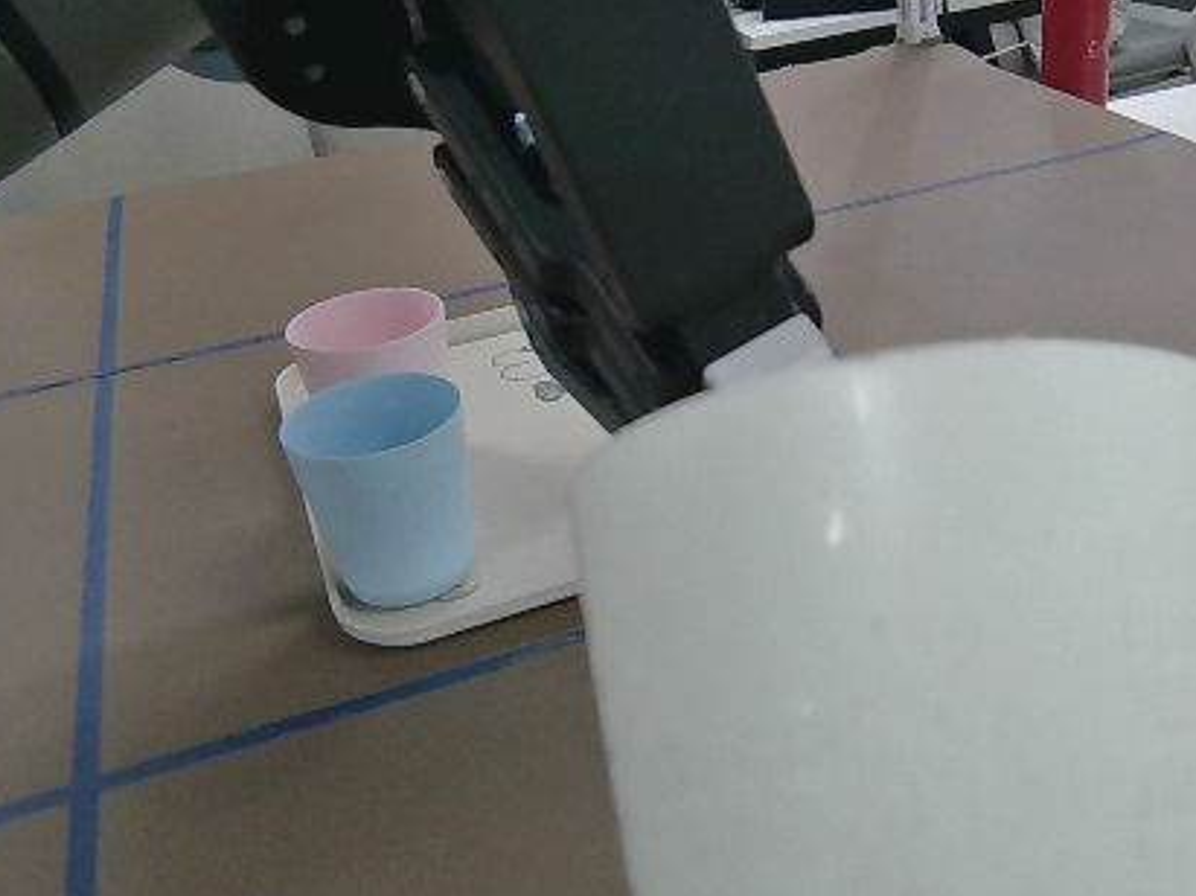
How long is the pale-blue IKEA cup at (400, 522) at its longest point? [millimeters] Answer in a sentence. The real-world length of the pale-blue IKEA cup at (400, 522) comes to approximately 104 mm.
What's the pale-blue IKEA cup at (400, 522)'s width? [millimeters] Tell me briefly. The pale-blue IKEA cup at (400, 522) is roughly 68 mm across.
Would you say the white plastic cup at (932, 609) or the pale-blue IKEA cup at (400, 522) is farther from the camera? Answer in a sentence. Between the white plastic cup at (932, 609) and the pale-blue IKEA cup at (400, 522), the more distant from the lens is the pale-blue IKEA cup.
